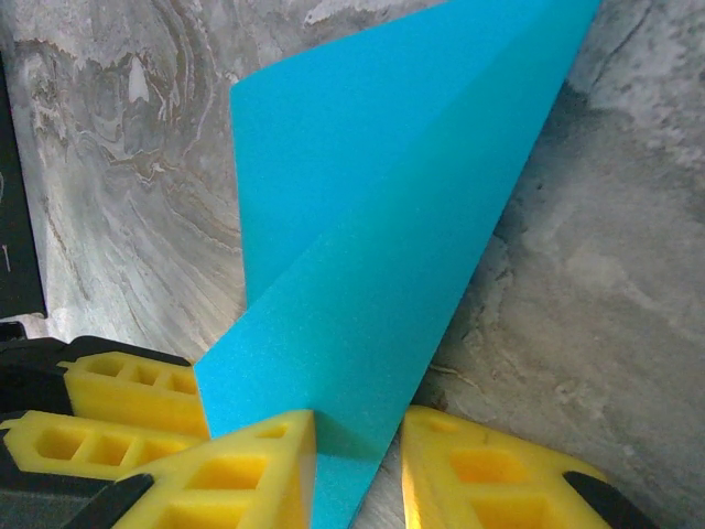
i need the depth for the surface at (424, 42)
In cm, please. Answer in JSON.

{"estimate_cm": 7.4}

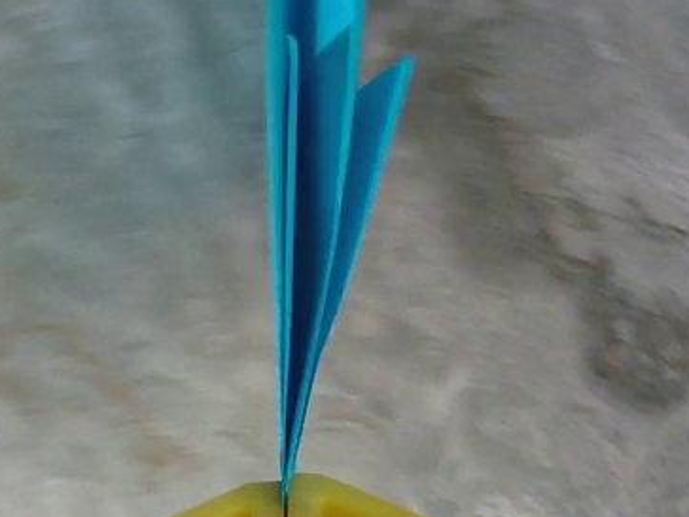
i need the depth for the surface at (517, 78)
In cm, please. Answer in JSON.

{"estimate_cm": 23.4}

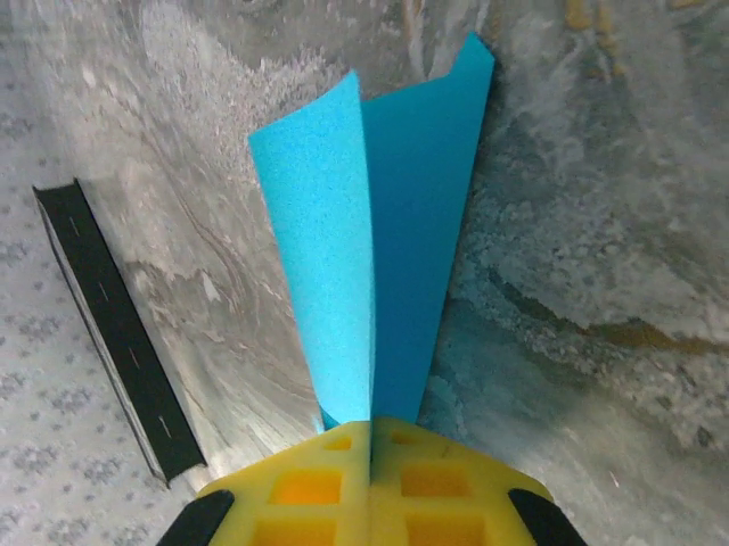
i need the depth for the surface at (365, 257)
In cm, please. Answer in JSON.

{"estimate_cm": 10.9}

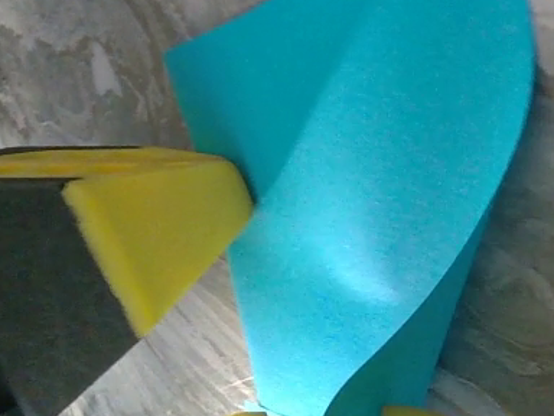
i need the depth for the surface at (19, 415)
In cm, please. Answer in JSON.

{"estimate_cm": 12.8}

